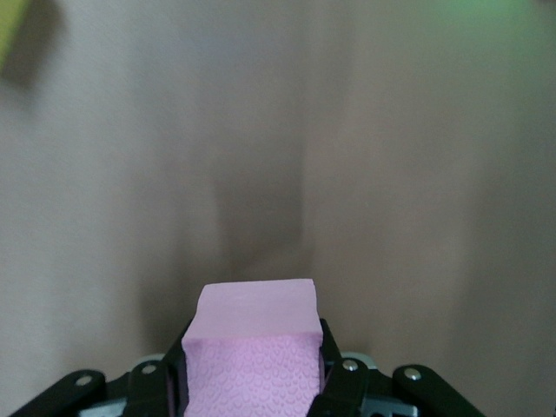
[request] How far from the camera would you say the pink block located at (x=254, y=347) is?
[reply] It's roughly 124 mm from the lens.
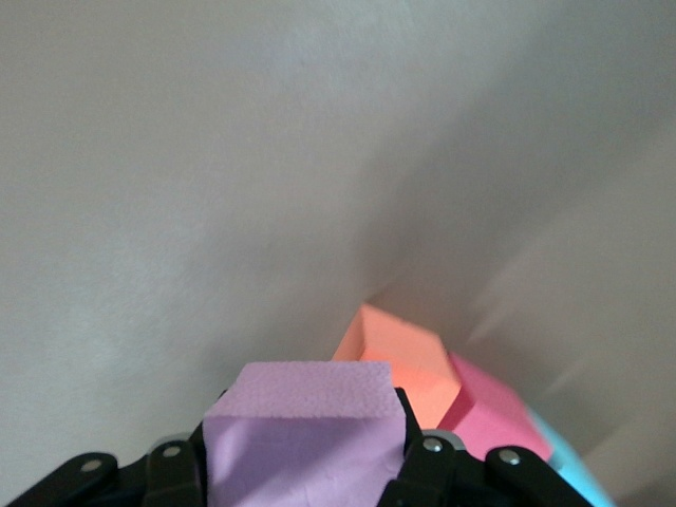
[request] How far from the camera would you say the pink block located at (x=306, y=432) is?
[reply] It's roughly 116 mm from the lens.
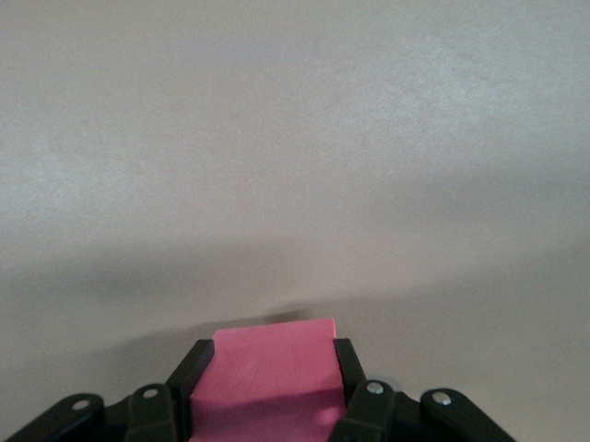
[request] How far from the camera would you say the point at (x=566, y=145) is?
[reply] It's roughly 208 mm from the lens.
